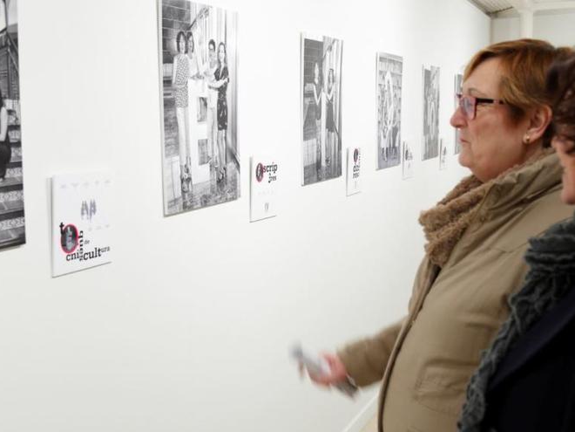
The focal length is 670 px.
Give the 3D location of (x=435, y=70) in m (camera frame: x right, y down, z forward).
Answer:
(1.21, -1.20, 5.56)

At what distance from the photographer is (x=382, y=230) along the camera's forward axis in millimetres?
4372

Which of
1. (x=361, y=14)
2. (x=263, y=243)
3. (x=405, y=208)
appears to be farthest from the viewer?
(x=405, y=208)

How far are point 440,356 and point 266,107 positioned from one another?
4.93ft

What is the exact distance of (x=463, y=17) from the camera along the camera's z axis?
678cm

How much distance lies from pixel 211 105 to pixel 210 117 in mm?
44

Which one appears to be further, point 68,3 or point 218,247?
point 218,247

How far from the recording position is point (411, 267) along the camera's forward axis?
503 centimetres

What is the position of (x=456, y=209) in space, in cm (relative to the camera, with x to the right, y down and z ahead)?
(41, -2, 164)

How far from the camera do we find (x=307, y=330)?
328 cm

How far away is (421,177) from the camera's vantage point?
5.26m

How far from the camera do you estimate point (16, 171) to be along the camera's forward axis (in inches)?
63.7

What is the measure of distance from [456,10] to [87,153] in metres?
5.39

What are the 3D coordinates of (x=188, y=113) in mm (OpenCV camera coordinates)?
(-336, -347, 2252)

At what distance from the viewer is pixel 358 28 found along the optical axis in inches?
149

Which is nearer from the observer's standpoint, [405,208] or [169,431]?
[169,431]

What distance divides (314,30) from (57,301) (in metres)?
1.94

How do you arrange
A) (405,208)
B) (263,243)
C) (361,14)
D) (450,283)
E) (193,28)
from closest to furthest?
(450,283), (193,28), (263,243), (361,14), (405,208)

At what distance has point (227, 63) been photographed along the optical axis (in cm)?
246

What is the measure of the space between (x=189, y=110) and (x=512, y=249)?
3.94 feet

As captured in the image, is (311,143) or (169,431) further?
(311,143)

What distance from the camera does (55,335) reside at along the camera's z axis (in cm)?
179

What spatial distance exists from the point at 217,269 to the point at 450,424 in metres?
1.17
